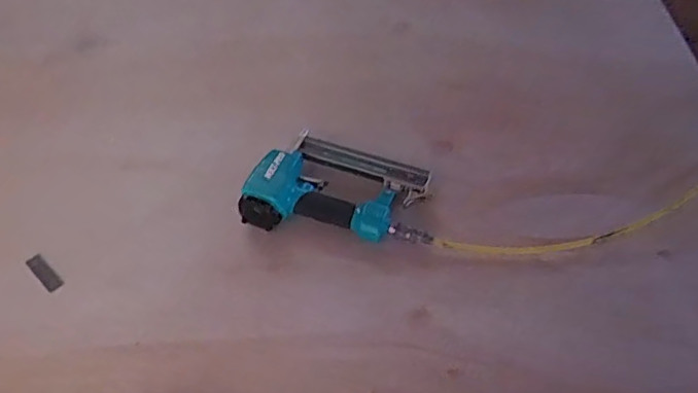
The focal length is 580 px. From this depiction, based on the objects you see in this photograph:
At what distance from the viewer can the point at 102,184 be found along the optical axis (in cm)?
83.4

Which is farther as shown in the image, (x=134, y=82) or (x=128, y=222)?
(x=134, y=82)

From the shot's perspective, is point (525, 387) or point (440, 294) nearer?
point (525, 387)

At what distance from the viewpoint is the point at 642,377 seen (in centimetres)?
62.3

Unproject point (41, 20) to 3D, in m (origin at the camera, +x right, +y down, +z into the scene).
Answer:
(-0.610, -0.351, 1.143)

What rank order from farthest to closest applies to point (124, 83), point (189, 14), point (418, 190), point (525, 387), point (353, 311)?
point (189, 14) → point (124, 83) → point (418, 190) → point (353, 311) → point (525, 387)

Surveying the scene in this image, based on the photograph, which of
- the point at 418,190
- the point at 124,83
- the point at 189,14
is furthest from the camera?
the point at 189,14

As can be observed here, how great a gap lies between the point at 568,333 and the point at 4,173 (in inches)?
31.24

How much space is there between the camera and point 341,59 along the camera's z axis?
1.079 m

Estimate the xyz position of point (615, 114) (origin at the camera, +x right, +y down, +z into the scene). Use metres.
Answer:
(0.442, -0.136, 0.957)

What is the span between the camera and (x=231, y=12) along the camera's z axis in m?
1.184

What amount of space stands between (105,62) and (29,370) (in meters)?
0.557

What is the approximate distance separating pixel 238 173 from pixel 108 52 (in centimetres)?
37.5

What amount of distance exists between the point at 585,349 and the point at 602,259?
12.8cm

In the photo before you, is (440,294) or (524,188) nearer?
(440,294)

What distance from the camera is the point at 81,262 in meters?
0.752

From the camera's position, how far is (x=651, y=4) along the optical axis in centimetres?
115.9

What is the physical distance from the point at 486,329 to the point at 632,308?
17.3 cm

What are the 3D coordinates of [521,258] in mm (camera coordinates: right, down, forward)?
(218, 79, 727)

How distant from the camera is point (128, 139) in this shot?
2.923 feet

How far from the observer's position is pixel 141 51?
103.3cm

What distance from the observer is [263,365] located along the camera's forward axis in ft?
2.164

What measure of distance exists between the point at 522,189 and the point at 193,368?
0.497 meters
